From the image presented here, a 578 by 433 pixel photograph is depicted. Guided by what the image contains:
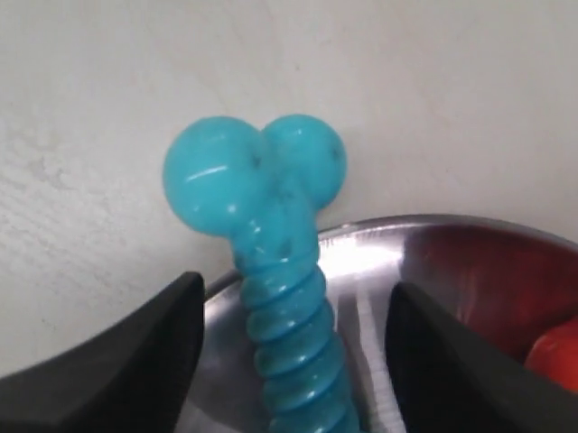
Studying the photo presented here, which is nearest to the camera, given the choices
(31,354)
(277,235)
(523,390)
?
(523,390)

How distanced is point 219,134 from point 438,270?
0.291ft

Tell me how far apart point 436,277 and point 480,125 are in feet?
0.210

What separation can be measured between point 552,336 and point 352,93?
107 mm

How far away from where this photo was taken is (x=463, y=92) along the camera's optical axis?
0.571 feet

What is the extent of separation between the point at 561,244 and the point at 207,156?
0.126 metres

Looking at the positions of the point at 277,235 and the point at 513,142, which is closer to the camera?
the point at 277,235

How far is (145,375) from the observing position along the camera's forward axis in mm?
76

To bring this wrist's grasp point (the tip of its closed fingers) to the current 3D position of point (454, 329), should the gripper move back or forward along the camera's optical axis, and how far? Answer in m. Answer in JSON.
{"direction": "back", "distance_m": 0.029}

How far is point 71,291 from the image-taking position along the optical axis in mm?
152

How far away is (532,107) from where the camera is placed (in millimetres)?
177

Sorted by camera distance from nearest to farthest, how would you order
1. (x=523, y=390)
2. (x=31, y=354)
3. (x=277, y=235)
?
(x=523, y=390)
(x=277, y=235)
(x=31, y=354)

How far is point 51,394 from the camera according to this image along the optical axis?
6.0cm

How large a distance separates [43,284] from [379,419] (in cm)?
12.1

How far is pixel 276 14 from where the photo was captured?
169 mm

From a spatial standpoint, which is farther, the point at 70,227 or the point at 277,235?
the point at 70,227

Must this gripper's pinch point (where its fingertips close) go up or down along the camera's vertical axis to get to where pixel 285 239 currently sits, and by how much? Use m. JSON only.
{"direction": "up", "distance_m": 0.023}

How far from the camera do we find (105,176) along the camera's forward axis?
6.11 inches

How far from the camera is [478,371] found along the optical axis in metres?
0.075

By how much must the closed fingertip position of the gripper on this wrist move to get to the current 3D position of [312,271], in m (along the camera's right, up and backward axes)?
(0.005, 0.014, 0.001)

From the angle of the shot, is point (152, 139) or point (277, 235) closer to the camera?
point (277, 235)

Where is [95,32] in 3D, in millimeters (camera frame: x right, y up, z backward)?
(-68, 59, -158)

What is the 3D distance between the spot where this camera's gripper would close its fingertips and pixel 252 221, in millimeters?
30

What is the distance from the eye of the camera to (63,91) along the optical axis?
156mm

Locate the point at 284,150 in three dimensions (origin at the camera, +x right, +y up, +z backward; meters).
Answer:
(-0.001, 0.014, -0.128)

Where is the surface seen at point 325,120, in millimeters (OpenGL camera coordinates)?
(14, 29, -167)

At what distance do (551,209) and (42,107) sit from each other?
190 millimetres
